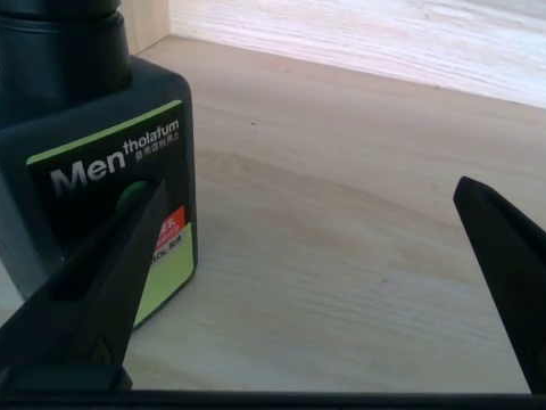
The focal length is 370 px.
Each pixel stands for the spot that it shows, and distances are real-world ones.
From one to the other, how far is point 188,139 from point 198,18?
0.338 metres

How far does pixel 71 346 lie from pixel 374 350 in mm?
128

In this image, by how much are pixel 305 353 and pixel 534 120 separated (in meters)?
0.341

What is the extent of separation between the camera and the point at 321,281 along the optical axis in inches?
7.30

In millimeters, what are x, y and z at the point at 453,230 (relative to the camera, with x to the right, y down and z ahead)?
(110, 16, 223)

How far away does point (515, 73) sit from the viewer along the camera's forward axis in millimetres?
367

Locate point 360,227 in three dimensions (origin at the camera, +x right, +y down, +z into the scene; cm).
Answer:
(5.1, 1.3, 21.7)

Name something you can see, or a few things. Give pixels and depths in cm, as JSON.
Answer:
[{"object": "dark bottle", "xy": [73, 171], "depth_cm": 9.7}]

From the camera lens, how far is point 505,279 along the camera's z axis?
91 millimetres

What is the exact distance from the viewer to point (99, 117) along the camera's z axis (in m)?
0.098

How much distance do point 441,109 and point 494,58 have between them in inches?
3.28

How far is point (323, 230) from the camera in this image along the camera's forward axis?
0.213 metres

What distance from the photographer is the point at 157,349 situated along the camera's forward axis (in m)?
0.153

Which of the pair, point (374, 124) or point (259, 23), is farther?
point (259, 23)

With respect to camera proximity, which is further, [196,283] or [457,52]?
[457,52]

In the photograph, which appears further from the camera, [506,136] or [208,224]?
[506,136]

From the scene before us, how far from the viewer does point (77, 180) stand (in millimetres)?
99

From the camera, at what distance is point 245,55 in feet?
1.308
